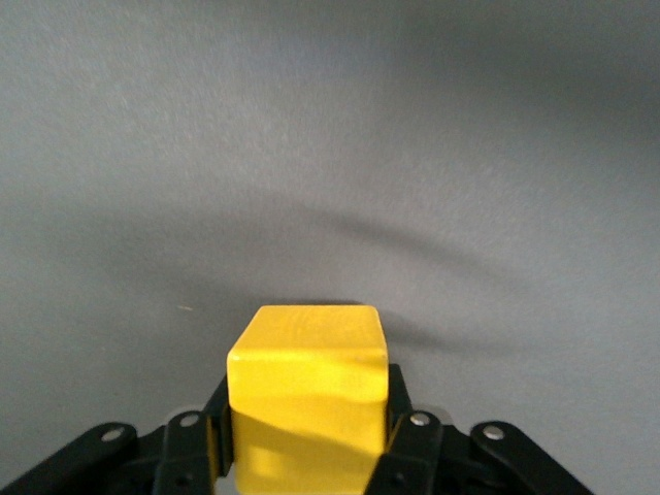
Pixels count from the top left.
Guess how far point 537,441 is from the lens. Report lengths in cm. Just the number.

18.9

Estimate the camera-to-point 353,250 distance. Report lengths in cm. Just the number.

18.3

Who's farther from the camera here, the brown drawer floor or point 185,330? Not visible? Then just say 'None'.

None

